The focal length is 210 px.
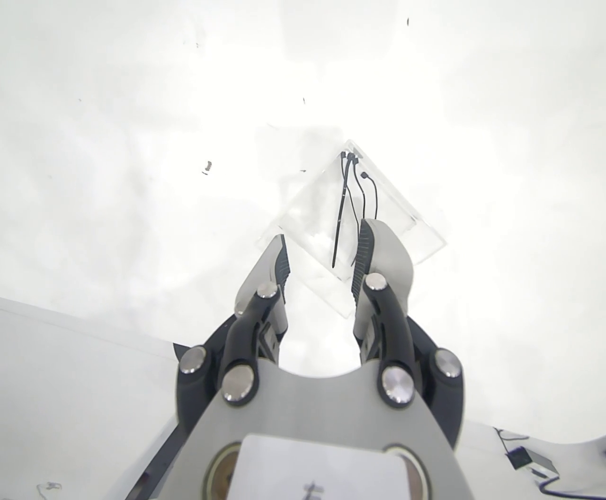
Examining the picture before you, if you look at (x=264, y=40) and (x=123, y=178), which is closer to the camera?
(x=264, y=40)

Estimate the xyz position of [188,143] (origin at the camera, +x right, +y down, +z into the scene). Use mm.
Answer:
(-103, -70, 163)

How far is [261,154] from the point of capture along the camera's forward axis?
16.3 cm

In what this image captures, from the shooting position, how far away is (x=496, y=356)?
22.7cm

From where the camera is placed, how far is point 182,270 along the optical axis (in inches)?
8.18

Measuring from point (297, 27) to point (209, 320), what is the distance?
0.27m

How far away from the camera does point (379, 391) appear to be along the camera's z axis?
56 millimetres

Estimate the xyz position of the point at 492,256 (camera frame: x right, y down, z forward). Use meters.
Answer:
(0.150, 0.020, 0.185)

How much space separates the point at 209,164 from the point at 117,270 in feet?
0.50

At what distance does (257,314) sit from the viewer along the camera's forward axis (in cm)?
7.8

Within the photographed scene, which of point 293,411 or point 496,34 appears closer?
point 293,411

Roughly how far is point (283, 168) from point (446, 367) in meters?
0.15

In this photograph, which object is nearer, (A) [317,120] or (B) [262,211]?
(A) [317,120]

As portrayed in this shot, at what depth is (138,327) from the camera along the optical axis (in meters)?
0.24

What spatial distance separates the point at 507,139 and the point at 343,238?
13.9 cm

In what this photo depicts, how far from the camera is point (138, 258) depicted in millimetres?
205

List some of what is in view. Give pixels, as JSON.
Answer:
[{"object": "clear tray", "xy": [422, 231]}]

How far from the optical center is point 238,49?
0.14 metres
